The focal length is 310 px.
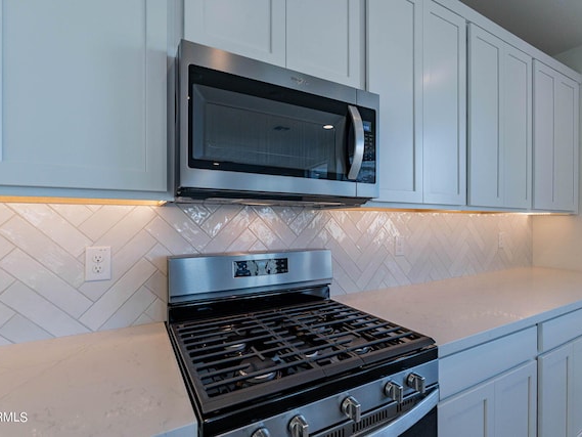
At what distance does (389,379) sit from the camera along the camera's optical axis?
2.89 feet

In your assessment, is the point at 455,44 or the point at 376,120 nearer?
the point at 376,120

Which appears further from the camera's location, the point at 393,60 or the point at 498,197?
the point at 498,197

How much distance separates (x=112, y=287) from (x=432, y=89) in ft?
5.38

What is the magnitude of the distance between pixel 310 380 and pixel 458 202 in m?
1.30

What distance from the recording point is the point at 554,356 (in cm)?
147

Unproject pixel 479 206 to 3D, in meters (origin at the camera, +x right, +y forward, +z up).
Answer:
(1.03, 1.74, 0.07)

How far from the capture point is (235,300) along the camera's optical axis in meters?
1.22

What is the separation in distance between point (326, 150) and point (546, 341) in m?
1.31

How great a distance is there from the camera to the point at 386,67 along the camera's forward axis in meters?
1.35

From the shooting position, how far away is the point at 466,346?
109 centimetres

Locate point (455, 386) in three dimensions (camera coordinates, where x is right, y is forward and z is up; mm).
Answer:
(553, 1065, -566)

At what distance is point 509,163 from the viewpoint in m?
1.92

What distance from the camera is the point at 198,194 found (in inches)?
37.2

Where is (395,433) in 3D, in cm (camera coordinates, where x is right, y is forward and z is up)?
(28, 85, -58)

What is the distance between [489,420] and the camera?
45.7 inches

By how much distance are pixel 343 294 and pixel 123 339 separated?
3.28 ft

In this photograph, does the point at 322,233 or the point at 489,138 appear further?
the point at 489,138

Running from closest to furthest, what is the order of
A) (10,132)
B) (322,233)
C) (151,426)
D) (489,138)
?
(151,426) < (10,132) < (322,233) < (489,138)

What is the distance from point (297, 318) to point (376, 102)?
0.89m

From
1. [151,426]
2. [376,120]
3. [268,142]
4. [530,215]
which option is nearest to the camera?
[151,426]

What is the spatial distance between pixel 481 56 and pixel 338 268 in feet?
4.61

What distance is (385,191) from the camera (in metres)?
1.36
